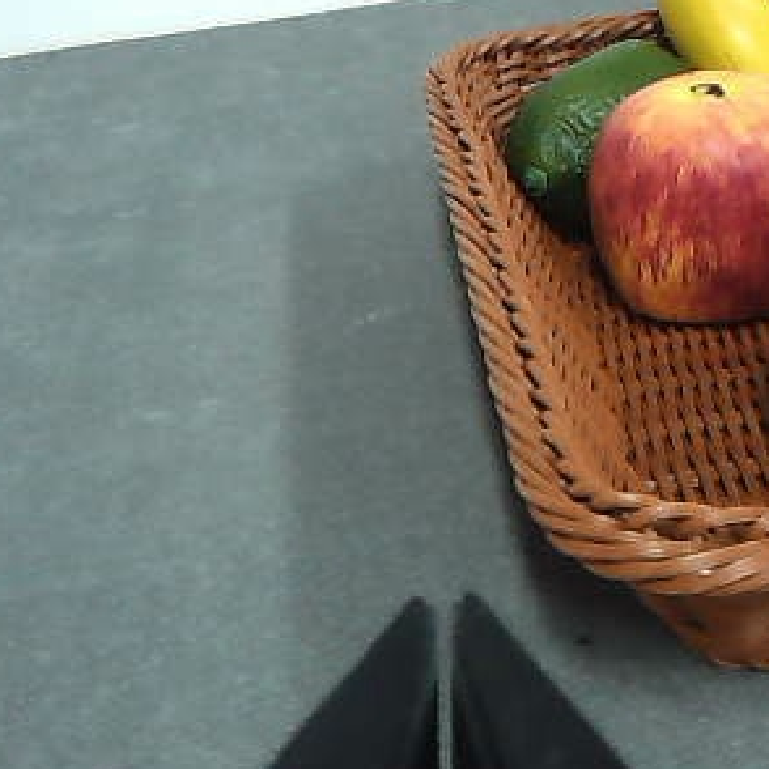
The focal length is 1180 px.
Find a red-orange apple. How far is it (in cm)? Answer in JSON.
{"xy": [707, 168], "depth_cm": 32.1}
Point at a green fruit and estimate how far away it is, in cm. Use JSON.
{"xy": [550, 137], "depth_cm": 38.5}
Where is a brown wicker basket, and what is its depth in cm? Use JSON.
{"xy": [655, 474], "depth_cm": 30.6}
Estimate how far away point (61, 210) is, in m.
0.508
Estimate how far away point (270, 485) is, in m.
0.335
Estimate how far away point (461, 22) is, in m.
0.665
